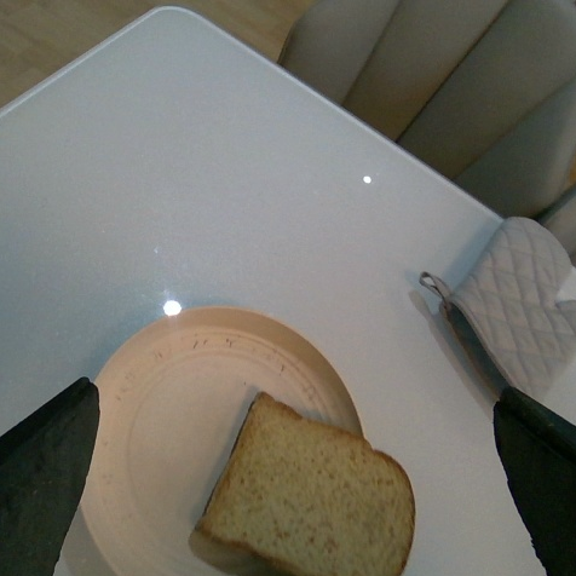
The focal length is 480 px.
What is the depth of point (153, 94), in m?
0.549
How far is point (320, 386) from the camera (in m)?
0.406
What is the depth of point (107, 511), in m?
0.311
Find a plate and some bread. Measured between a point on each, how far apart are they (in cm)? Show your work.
Plate: pixel (172, 398), depth ≈ 37.2 cm
Bread: pixel (310, 497), depth ≈ 33.5 cm
Gap across the image ≈ 11.9 cm
Depth gap = 37.2 − 33.5 = 3.7 cm
Straight-line distance = √(gap across the image² + depth gap²) = √(11.9² + 3.7²) = 12.5 cm
